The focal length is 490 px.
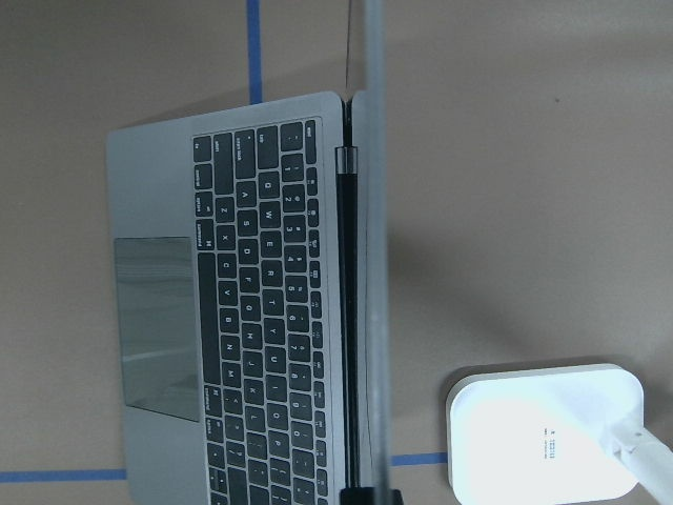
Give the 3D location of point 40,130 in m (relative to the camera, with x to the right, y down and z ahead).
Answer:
(-0.235, -0.098, 0.387)

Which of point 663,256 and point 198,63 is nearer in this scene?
point 198,63

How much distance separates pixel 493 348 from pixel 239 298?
0.734 feet

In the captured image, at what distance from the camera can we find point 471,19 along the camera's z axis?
0.393 meters

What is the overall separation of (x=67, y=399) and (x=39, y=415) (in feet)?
0.093

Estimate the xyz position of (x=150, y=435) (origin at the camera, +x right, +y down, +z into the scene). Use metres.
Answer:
(-0.157, 0.153, 0.414)

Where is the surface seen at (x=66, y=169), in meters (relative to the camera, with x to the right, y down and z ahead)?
(-0.216, -0.068, 0.391)

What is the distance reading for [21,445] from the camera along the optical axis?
41.7 cm

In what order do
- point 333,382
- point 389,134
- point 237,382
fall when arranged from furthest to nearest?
point 389,134, point 237,382, point 333,382

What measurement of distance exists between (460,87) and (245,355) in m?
0.273

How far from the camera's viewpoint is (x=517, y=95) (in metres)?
0.401

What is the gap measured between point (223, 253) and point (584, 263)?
0.303m

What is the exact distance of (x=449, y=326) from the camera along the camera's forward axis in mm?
421

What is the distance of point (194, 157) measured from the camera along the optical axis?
0.379 metres

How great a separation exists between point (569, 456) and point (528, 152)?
0.267 meters

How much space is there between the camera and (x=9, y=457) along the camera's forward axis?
0.417m

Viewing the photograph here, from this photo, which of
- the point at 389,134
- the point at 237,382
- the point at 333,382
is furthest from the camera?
the point at 389,134

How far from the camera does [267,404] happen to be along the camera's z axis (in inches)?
14.21

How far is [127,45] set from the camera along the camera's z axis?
383mm

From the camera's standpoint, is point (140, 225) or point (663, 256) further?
point (663, 256)

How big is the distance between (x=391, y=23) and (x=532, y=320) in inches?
10.82

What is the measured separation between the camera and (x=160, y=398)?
40.8 centimetres
